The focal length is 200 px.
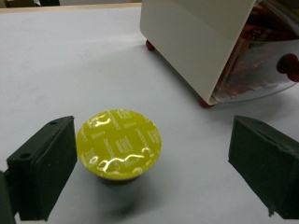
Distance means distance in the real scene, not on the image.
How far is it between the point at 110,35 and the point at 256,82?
0.215 m

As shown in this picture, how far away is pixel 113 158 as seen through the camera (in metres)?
0.118

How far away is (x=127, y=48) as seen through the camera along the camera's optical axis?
28.2cm

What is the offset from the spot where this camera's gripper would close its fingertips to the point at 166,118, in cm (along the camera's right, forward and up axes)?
(1.4, 8.2, 0.2)

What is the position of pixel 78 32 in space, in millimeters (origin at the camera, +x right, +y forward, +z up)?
(-109, 301, 121)

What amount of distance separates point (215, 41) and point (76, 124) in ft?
0.441

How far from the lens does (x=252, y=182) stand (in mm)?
81

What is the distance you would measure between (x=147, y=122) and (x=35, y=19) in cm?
30.2

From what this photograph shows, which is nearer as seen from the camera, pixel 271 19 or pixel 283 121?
pixel 271 19

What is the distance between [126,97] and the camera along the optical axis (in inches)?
8.24

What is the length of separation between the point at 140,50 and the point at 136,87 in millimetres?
81

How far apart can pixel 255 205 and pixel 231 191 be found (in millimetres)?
18

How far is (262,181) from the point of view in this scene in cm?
7.5

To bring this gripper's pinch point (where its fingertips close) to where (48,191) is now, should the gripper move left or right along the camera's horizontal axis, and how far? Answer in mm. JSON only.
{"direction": "left", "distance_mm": 37}

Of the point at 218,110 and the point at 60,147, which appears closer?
the point at 60,147

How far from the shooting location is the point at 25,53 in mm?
245

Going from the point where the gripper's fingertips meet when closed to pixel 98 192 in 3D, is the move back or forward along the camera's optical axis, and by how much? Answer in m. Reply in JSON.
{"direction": "forward", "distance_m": 0.025}

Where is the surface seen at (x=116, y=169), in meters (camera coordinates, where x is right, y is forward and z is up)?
(-0.019, 0.114, -0.032)

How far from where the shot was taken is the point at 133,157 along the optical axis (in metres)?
0.120

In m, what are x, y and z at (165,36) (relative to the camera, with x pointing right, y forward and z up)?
(0.017, 0.224, 0.084)

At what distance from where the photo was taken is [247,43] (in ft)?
0.481

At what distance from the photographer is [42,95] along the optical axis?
0.645ft

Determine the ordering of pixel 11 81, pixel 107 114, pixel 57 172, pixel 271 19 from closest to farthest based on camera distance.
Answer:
1. pixel 57 172
2. pixel 107 114
3. pixel 271 19
4. pixel 11 81

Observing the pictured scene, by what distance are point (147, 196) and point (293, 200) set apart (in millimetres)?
95

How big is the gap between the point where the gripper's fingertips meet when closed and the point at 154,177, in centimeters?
5.7

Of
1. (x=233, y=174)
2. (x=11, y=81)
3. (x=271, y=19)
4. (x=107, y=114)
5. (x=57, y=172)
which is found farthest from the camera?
(x=11, y=81)
